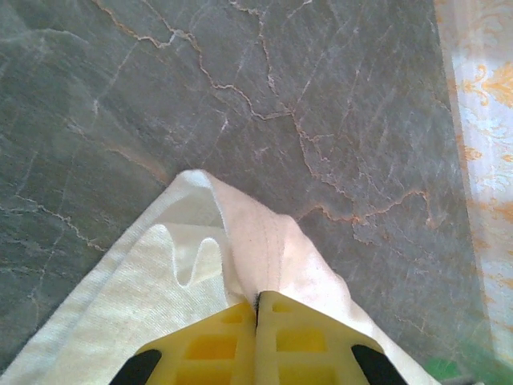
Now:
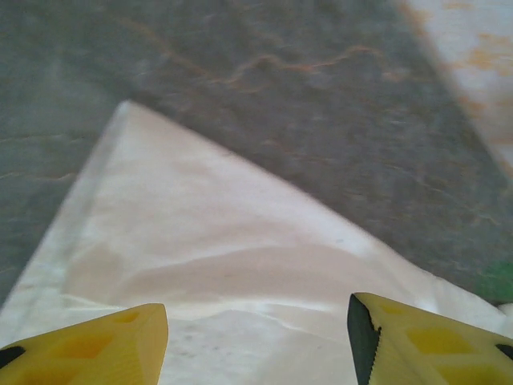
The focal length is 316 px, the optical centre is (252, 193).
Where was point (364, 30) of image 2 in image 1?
[423, 170]
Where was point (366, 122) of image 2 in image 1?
[395, 275]
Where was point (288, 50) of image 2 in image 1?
[344, 197]
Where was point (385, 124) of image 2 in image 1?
[411, 276]
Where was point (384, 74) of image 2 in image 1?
[426, 221]
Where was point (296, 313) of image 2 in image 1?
out of view
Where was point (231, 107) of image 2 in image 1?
hidden
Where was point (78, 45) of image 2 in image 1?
[23, 197]
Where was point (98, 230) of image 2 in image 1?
out of view
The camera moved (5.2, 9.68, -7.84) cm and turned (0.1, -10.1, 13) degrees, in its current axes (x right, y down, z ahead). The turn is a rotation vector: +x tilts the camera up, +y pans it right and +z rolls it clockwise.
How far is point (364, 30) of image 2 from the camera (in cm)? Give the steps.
In image 1: (423, 170)
Lens distortion: small
With the camera's turn undone = (423, 170) rotated by (-0.1, 10.1, -13) degrees = (492, 119)
Disparity in x = 492 - 364 = 128 px
Pixels from centre = 492 - 252 = 240 px
Depth = (focal length · move right - pixels from centre · move ahead) / disparity = (316 · 5.2 - 240 · (-7.84)) / 128 = (1643.2 - (-1881.6)) / 128 = 3524.8 / 128 = 27.5 cm
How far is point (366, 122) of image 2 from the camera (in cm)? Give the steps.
In image 1: (395, 275)
Lens distortion: small
With the camera's turn undone = (395, 275) rotated by (-0.1, 10.1, -13) degrees = (486, 240)
Disparity in x = 486 - 366 = 120 px
Pixels from centre = 486 - 252 = 234 px
Depth = (focal length · move right - pixels from centre · move ahead) / disparity = (316 · 5.2 - 234 · (-7.84)) / 120 = (1643.2 - (-1834.56)) / 120 = 3477.76 / 120 = 29.0 cm
